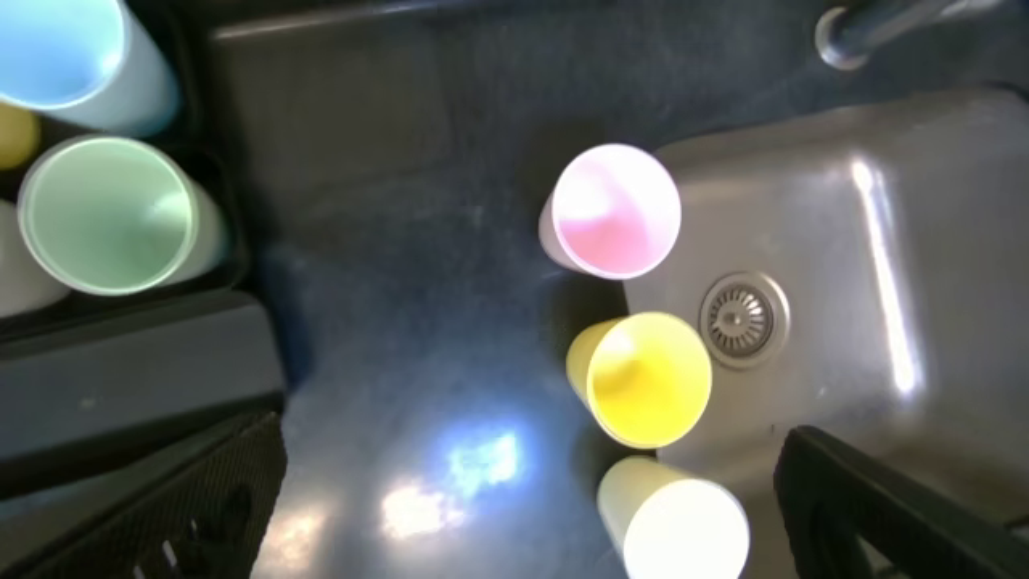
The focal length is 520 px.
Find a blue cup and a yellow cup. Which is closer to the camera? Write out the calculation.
Blue cup: at (73, 65), depth ≈ 26.7 cm
Yellow cup: at (647, 378), depth ≈ 34.2 cm
Depths: 26.7 < 34.2
Closer to the camera: blue cup
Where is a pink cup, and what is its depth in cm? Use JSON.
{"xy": [611, 213], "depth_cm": 34.6}
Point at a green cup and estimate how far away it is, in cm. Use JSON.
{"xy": [110, 216], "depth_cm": 27.9}
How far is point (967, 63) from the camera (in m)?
0.457
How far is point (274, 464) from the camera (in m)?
0.101
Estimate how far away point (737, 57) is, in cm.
41.1
